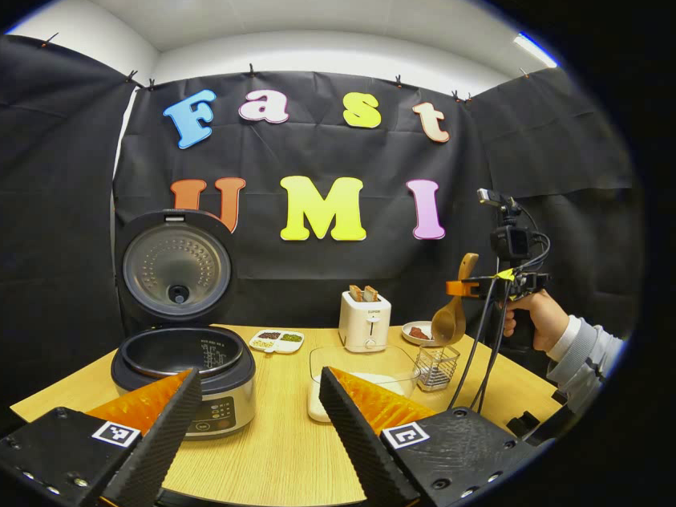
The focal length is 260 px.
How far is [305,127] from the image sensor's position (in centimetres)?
96.6

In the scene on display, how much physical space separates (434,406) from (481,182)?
1.05 metres

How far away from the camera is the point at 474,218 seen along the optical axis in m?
1.01

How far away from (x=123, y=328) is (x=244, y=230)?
763mm

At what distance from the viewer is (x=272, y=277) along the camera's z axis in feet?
3.08

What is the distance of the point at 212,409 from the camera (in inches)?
9.14

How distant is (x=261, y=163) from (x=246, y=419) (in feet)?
3.18

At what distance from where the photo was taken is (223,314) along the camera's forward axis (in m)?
0.45

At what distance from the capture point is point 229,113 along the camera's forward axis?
89.9 centimetres

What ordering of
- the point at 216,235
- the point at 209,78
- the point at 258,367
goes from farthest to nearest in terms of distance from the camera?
the point at 209,78, the point at 258,367, the point at 216,235

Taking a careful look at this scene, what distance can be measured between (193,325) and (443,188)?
108.4 centimetres

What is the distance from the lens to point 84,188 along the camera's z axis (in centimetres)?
59.3

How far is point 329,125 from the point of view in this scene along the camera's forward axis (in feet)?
3.22

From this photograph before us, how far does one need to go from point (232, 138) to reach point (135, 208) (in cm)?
53.2

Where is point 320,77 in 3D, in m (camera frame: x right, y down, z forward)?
(-0.010, -0.959, 0.961)

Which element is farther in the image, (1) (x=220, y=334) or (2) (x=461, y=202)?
(2) (x=461, y=202)

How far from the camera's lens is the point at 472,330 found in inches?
37.25

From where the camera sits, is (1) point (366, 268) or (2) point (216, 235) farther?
(1) point (366, 268)

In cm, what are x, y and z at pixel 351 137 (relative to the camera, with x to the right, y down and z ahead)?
(8.6, -55.5, 99.6)

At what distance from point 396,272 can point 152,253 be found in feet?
2.88

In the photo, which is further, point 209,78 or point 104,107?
point 209,78

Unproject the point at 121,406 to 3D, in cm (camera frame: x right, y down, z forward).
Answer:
(-8.9, 7.9, 6.2)

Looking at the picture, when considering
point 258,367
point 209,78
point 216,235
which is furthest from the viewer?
point 209,78
